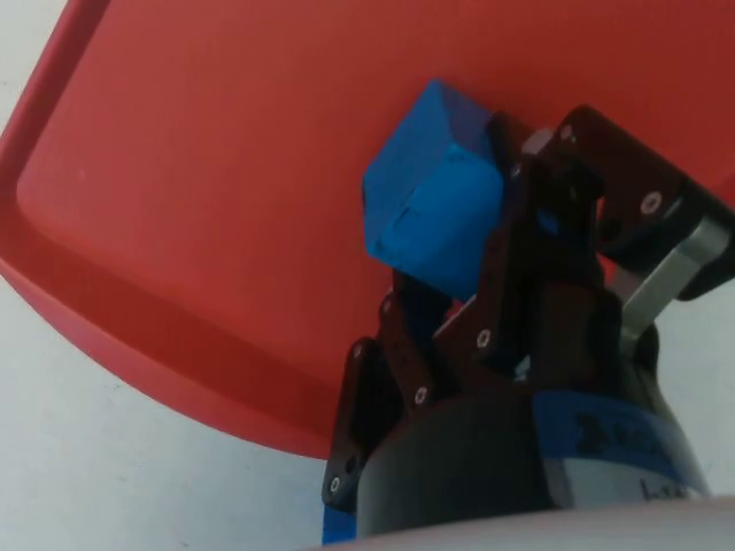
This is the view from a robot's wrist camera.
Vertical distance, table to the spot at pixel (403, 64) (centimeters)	0.0
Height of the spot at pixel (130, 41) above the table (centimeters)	0.0
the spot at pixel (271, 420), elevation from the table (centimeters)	3.0
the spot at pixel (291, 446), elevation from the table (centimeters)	3.0
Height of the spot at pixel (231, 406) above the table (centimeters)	3.0
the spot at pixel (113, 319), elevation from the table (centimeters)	2.1
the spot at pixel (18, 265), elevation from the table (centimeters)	1.8
